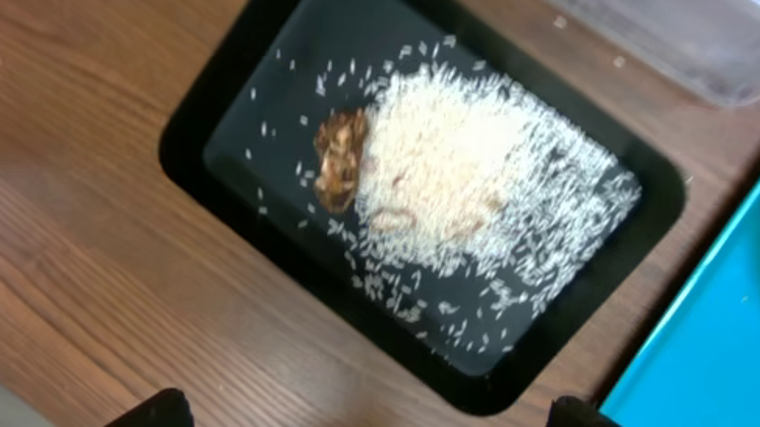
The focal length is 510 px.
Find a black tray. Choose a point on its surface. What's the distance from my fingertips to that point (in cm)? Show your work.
Where the fingertips would meet: at (365, 417), depth ≈ 9.5 cm
Black tray: at (304, 27), depth ≈ 32.7 cm
Ahead = object depth - fingertip depth = 32.7 - 9.5 = 23.2 cm
Right of the fingertips ≈ -4.2 cm
Down from the fingertips ≈ -17.1 cm
Total distance = √(ahead² + right² + down²) = √(23.2² + (-4.2)² + (-17.1)²) = 29.1 cm
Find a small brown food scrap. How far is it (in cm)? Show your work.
Pixel: (340, 141)
Edges: (341, 112), (341, 211)
Apparent span = 211 - 112 = 99 px
Actual span ≈ 6.0 cm
Depth = focal length · actual span / apparent span = 510 · 6.0 / 99 = 30.9 cm
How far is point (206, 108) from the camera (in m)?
0.32
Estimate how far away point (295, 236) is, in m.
0.34
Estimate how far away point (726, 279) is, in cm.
30.4
